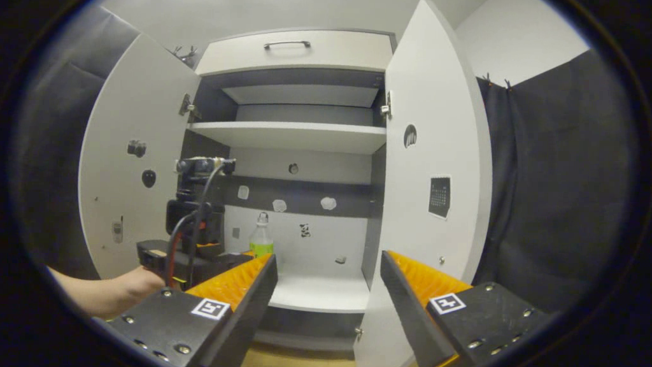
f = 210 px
Q: Find the distance between the spot at (x=289, y=127) and the camera.
A: 14.9 in
Q: Find the distance between the handle at (x=288, y=44) and the camera.
A: 14.6 in
Q: Find the distance between the bottle at (x=261, y=238) and the camera.
A: 17.5 in
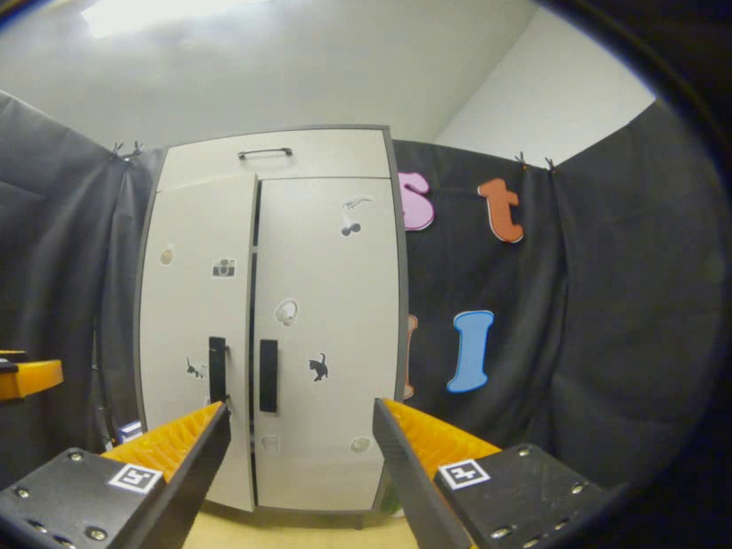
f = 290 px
Q: Find the distance between the spot at (x=250, y=143) and the camera.
A: 20.4 in
Q: Find the distance between the spot at (x=94, y=287) and the camera.
A: 22.7 in
Q: Find the distance between the spot at (x=185, y=208) and the camera.
A: 17.1 in
